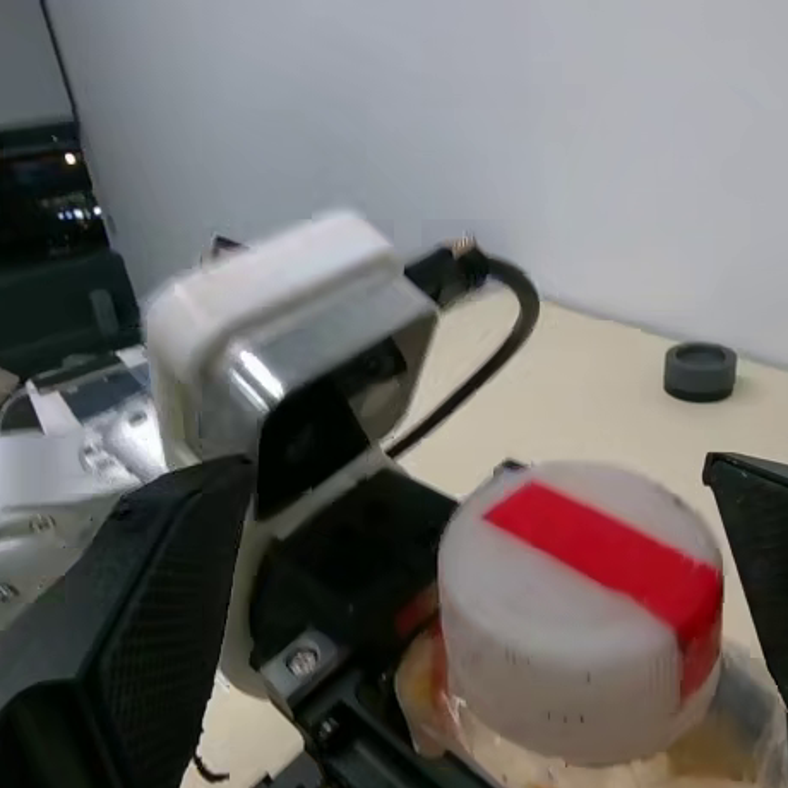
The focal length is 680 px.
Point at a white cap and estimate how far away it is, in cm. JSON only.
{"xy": [583, 573], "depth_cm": 8.8}
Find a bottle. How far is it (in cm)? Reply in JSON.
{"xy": [576, 675], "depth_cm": 8.1}
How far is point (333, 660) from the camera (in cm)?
12.6
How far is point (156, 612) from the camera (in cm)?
6.8
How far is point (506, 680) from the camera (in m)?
0.08
